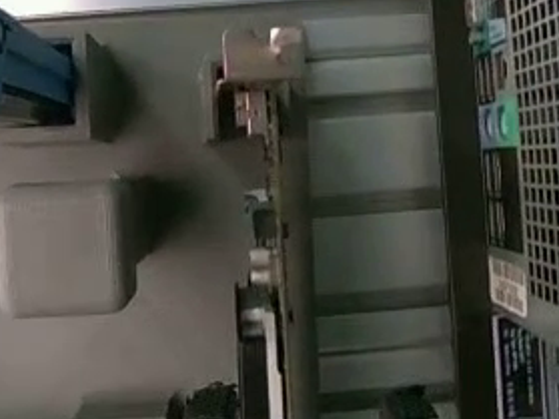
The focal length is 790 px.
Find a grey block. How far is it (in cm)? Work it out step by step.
Pixel: (63, 235)
Edges: (64, 182), (72, 314)
Apparent span = √((72 − 64)² + (314 − 182)²) = 132 px
True span ≈ 2.9 cm
Depth = focal length × true span ÷ apparent span = 790 × 2.9 ÷ 132 = 17.4 cm
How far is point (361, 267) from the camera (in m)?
0.319
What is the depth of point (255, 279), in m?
0.246
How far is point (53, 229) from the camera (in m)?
0.170
